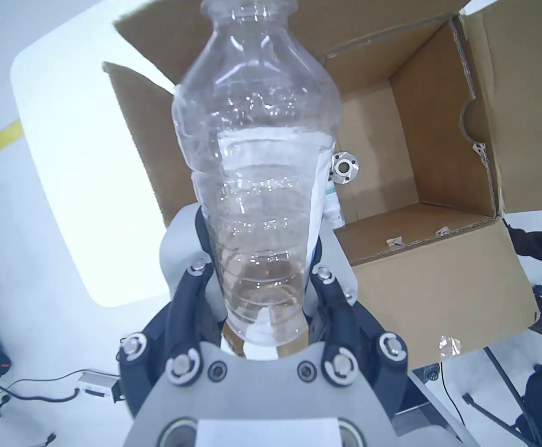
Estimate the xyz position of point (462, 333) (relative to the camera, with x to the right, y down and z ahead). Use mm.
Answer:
(210, 121, 221)

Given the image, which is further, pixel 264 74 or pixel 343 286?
pixel 343 286

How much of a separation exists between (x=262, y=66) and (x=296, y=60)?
1.4cm

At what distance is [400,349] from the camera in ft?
0.232

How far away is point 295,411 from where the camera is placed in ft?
0.160

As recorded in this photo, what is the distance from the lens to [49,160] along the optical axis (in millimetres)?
397

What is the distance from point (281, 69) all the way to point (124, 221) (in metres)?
0.459

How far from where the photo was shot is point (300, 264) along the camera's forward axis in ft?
0.346

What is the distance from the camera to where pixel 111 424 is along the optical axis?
1312 mm

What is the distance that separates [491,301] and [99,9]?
74.8cm

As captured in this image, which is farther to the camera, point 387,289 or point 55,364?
point 55,364

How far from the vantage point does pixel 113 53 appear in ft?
1.157

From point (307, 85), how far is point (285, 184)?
0.037 metres

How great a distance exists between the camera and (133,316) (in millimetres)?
1174

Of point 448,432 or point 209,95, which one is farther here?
point 448,432

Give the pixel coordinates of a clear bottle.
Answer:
(255, 164)

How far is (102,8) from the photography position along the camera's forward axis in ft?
1.098

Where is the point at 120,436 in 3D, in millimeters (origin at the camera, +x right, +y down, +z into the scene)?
(-1086, 1539, 1327)
